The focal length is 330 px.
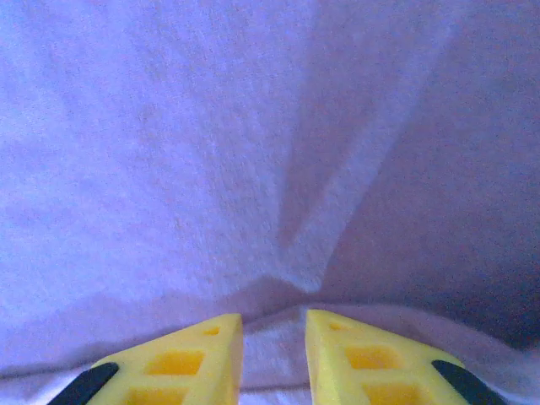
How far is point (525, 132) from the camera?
0.070 meters

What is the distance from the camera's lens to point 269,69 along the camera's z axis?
8.4 centimetres

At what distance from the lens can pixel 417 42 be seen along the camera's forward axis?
0.073m

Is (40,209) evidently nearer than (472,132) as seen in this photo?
No

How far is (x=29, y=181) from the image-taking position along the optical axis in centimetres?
12.1

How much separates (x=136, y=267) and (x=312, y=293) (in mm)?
62

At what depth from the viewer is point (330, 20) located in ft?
0.253

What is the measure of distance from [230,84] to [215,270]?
0.056 metres

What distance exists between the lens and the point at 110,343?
0.128 m

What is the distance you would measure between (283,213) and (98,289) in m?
0.081

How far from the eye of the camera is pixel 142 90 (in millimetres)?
97

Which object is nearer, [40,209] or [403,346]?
[403,346]

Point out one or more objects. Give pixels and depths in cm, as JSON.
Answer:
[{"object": "shirt", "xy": [211, 152], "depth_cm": 9.5}]

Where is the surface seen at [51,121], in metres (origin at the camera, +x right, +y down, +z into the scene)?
(-0.075, -0.028, 0.111)

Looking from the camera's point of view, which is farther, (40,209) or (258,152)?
(40,209)

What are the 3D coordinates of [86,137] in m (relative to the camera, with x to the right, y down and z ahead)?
(-0.061, -0.021, 0.108)

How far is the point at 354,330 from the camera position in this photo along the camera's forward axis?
77mm

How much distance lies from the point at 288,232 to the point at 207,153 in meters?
0.032
